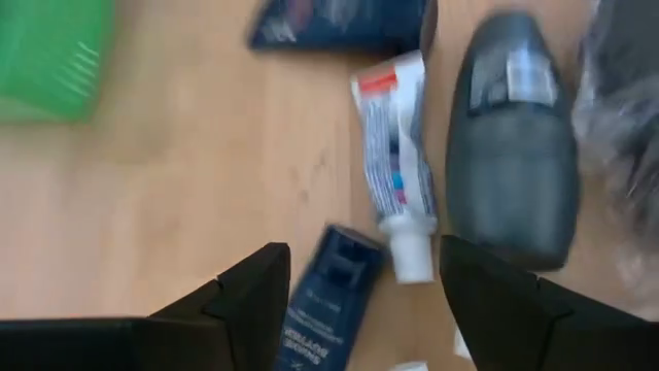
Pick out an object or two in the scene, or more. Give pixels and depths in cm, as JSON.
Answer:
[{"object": "white tube", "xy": [396, 164], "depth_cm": 12.7}, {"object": "small dark blue tube", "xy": [330, 299], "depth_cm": 13.5}, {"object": "dark grey oblong bottle", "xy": [511, 155], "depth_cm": 10.8}]

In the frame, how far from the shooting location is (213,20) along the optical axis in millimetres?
200

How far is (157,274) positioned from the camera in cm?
17.1

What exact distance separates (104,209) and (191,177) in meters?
0.057

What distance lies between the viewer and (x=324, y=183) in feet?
0.529

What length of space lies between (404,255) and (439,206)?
35 millimetres

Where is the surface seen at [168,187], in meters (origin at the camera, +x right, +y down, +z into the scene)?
(-0.090, -0.001, 0.181)

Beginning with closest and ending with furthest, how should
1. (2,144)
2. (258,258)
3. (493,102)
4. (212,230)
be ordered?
(258,258), (493,102), (212,230), (2,144)

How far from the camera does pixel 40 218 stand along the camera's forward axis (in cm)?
19.7

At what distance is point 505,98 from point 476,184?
0.035 meters

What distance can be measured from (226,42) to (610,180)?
19.9cm

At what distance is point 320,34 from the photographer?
168 mm

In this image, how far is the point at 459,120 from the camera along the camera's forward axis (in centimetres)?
12.2

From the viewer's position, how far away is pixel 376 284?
0.146 meters

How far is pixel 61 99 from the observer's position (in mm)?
200

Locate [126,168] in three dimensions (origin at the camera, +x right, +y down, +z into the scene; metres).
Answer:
(-0.119, -0.012, 0.191)

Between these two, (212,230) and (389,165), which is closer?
(389,165)

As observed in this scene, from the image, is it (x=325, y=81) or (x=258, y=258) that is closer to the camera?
(x=258, y=258)
